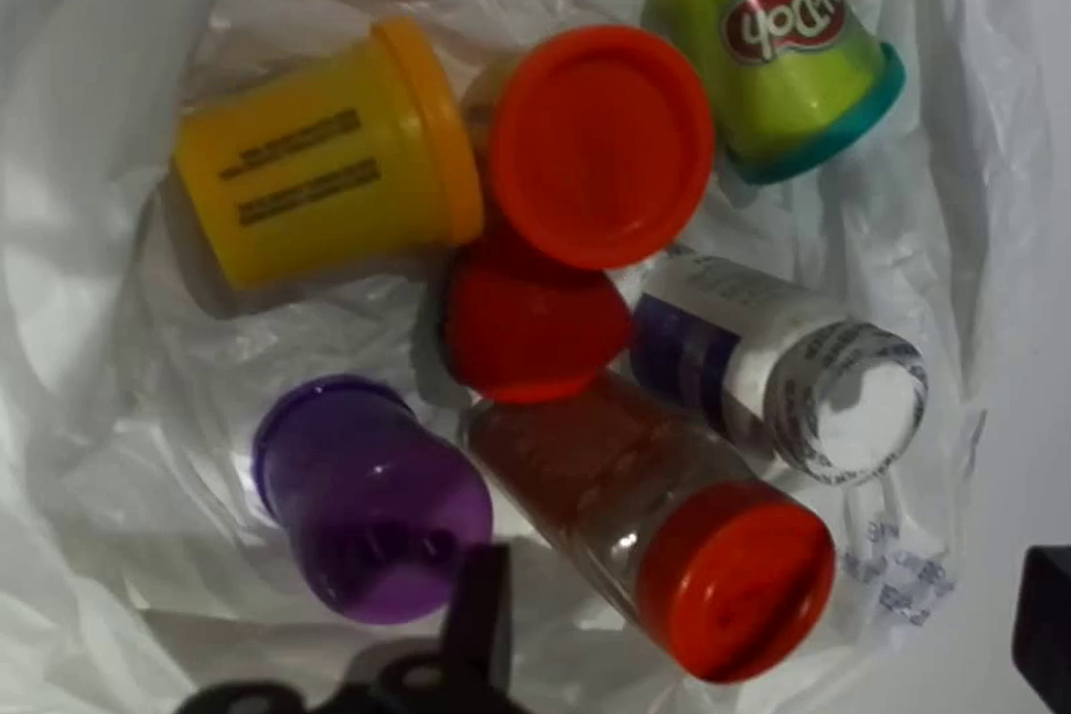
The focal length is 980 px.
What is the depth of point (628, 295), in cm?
28.3
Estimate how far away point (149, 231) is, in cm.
21.7
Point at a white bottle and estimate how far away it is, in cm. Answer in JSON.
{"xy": [722, 345], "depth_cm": 25.0}
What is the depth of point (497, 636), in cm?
13.1
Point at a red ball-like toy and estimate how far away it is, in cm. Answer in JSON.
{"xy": [533, 334], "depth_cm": 23.1}
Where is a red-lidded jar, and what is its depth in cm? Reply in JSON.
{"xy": [742, 583], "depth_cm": 20.1}
